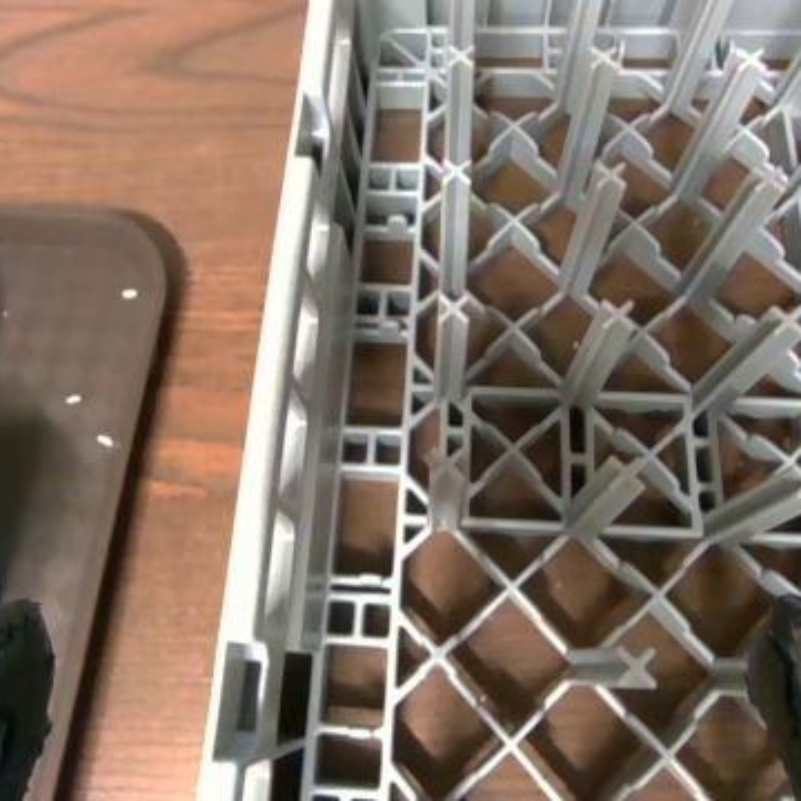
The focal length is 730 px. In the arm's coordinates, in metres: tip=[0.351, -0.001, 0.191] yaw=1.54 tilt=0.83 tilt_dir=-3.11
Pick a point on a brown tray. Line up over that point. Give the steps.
Brown tray: pixel (38, 281)
Where the gripper would land: (426, 688)
Offset right in the picture ≈ -0.185 m
Offset up in the picture ≈ 0.181 m
Picture right, in the arm's axes = (cos(yaw), sin(yaw)) = (cos(1.54), sin(1.54)) = (0.031, 1.000)
Picture up, in the arm's axes = (-sin(yaw), cos(yaw)) = (-1.000, 0.031)
Move = offset right · picture right + offset up · picture up = -0.185 · (0.031, 1.000) + 0.181 · (-1.000, 0.031) = (-0.187, -0.179) m
Goal = tip + move = (0.351, -0.001) + (-0.187, -0.179) = (0.164, -0.180) m
Distance to move = √((-0.187)² + (-0.179)²) = 0.259 m
Lined up to begin with (within 0.02 m)? 0.259 ≥ 0.02, so no
